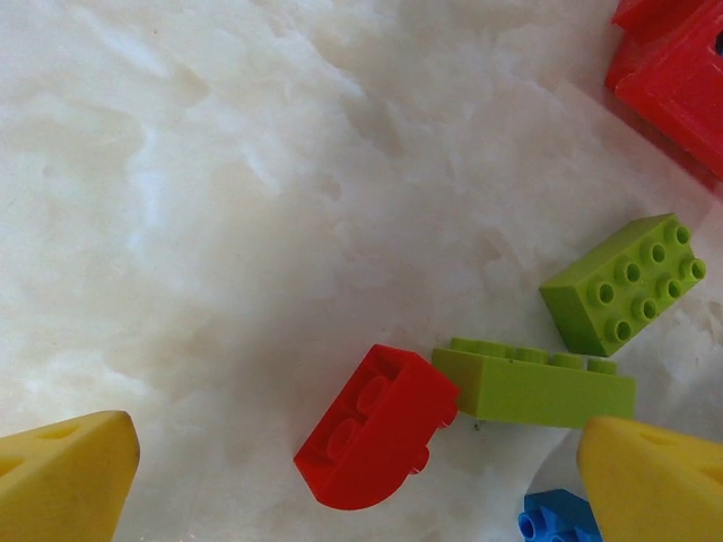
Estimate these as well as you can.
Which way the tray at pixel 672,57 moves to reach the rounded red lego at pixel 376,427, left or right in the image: left.
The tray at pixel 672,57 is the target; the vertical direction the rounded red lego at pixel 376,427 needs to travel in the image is up.
